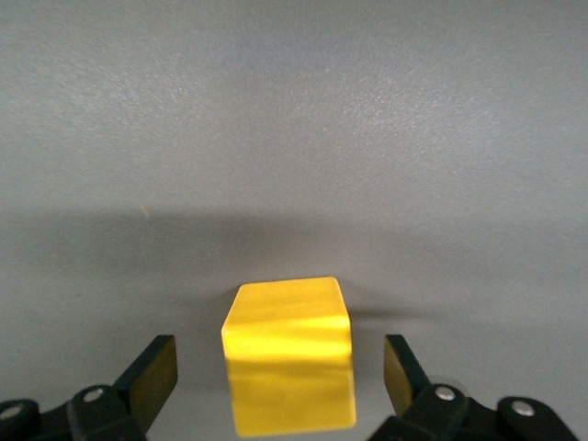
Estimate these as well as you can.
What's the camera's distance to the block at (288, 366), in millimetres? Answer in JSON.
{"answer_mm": 132}
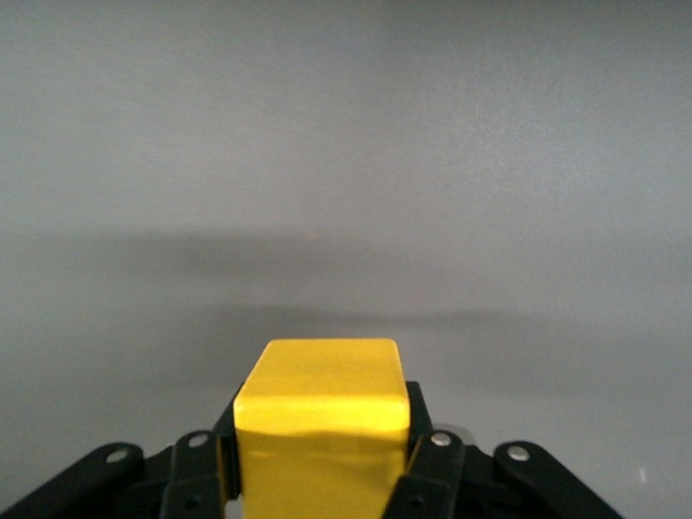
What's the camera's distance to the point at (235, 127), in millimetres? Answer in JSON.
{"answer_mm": 254}
